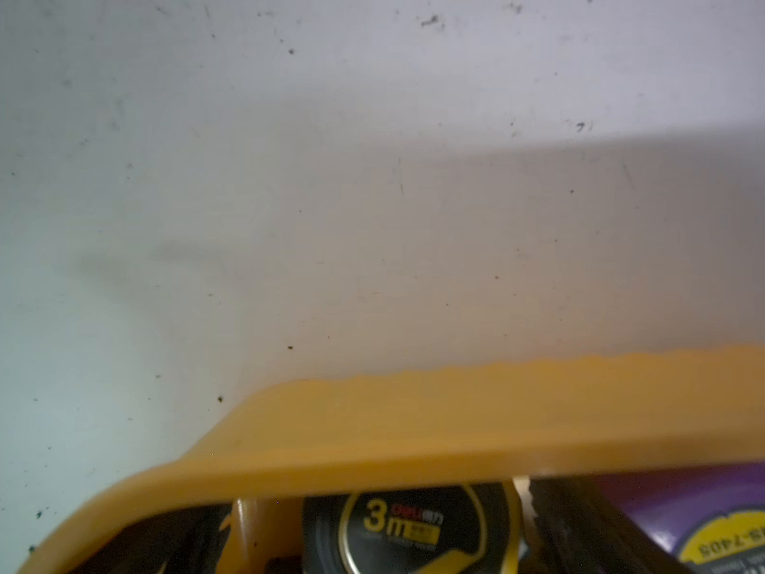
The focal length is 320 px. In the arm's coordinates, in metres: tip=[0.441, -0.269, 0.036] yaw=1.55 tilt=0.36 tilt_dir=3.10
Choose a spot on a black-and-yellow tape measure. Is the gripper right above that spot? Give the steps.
Black-and-yellow tape measure: pixel (446, 529)
Going straight down, the gripper lands at: (382, 465)
Error right in the image ≈ 0.017 m
Error up in the image ≈ -0.009 m
Image right, in the arm's axes = (cos(yaw), sin(yaw)) = (cos(1.55), sin(1.55)) = (0.021, 1.000)
Image up, in the arm's axes = (-sin(yaw), cos(yaw)) = (-1.000, 0.021)
Move = error right × image right + error up × image up = 0.017 × (0.021, 1.000) + (-0.009) × (-1.000, 0.021) = (0.009, 0.017) m
Target = tip + move = (0.441, -0.269) + (0.009, 0.017) = (0.450, -0.252) m
Distance to move = √(0.009² + 0.017²) = 0.019 m
Lined up (within 0.02 m)? 0.019 < 0.02, so yes
